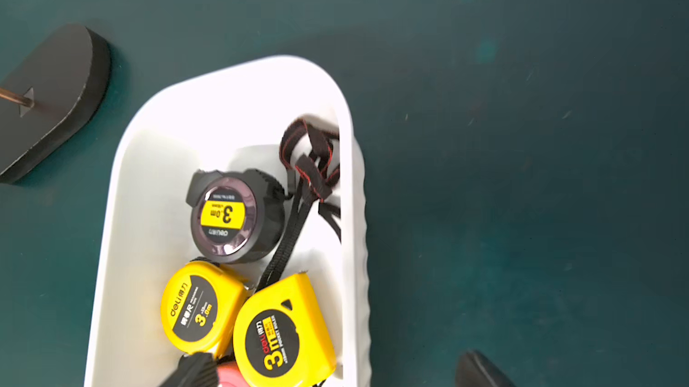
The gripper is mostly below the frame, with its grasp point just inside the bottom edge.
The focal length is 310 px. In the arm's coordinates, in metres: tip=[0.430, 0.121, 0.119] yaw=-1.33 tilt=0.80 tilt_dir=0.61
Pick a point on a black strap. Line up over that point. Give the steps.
Black strap: at (293, 225)
Spot straight below the gripper: (361, 350)
Gap right in the image ≈ -0.059 m
Gap up in the image ≈ 0.063 m
Image right, in the arm's axes = (cos(yaw), sin(yaw)) = (cos(-1.33), sin(-1.33)) = (0.238, -0.971)
Image up, in the arm's axes = (-sin(yaw), cos(yaw)) = (0.971, 0.238)
Move = gap right * image right + gap up * image up = -0.059 * (0.238, -0.971) + 0.063 * (0.971, 0.238) = (0.047, 0.072) m
Target = tip + move = (0.430, 0.121) + (0.047, 0.072) = (0.477, 0.193) m
Distance to move = sqrt(0.047^2 + 0.072^2) = 0.086 m
Lined up to begin with (within 0.02 m)? 0.086 >= 0.02, so no
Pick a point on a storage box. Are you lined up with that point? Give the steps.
Storage box: at (127, 225)
Spot straight below the gripper: (361, 350)
Gap right in the image ≈ -0.163 m
Gap up in the image ≈ 0.062 m
Image right, in the arm's axes = (cos(yaw), sin(yaw)) = (cos(-1.33), sin(-1.33)) = (0.238, -0.971)
Image up, in the arm's axes = (-sin(yaw), cos(yaw)) = (0.971, 0.238)
Move = gap right * image right + gap up * image up = -0.163 * (0.238, -0.971) + 0.062 * (0.971, 0.238) = (0.021, 0.173) m
Target = tip + move = (0.430, 0.121) + (0.021, 0.173) = (0.451, 0.294) m
Distance to move = sqrt(0.021^2 + 0.173^2) = 0.174 m
Lined up (within 0.02 m)? 0.174 >= 0.02, so no
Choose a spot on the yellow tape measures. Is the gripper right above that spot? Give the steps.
Yellow tape measures: at (285, 339)
Spot straight below the gripper: (361, 350)
Gap right in the image ≈ -0.054 m
Gap up in the image ≈ -0.002 m
Image right, in the arm's axes = (cos(yaw), sin(yaw)) = (cos(-1.33), sin(-1.33)) = (0.238, -0.971)
Image up, in the arm's axes = (-sin(yaw), cos(yaw)) = (0.971, 0.238)
Move = gap right * image right + gap up * image up = -0.054 * (0.238, -0.971) + (-0.002) * (0.971, 0.238) = (-0.015, 0.052) m
Target = tip + move = (0.430, 0.121) + (-0.015, 0.052) = (0.415, 0.173) m
Distance to move = sqrt((-0.015)^2 + 0.052^2) = 0.054 m
Lined up (within 0.02 m)? 0.054 >= 0.02, so no
